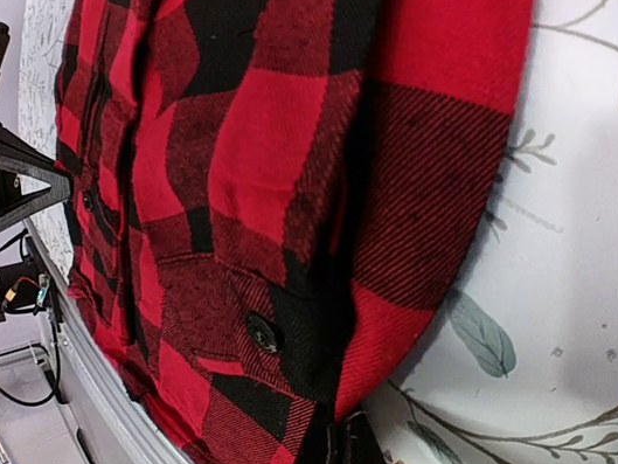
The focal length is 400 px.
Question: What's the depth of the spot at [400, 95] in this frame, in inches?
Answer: 2.7

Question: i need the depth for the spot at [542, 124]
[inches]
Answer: 2.4

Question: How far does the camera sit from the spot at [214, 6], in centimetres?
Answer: 10.4

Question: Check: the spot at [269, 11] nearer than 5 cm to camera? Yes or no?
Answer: no

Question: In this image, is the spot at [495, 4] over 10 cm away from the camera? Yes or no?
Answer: no

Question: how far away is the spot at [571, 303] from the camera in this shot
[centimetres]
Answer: 6.4

